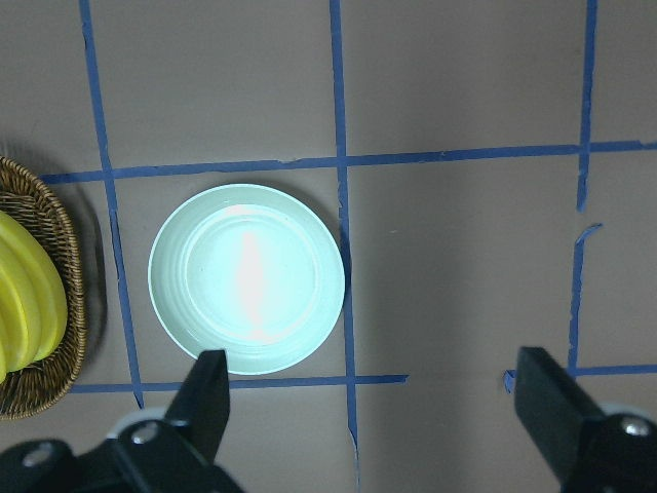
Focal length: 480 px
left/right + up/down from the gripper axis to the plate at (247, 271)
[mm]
112 mm to the left, 60 mm down

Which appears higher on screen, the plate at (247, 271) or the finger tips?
the plate at (247, 271)

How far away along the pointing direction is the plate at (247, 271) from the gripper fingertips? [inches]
13.2 in

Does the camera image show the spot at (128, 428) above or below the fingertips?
below

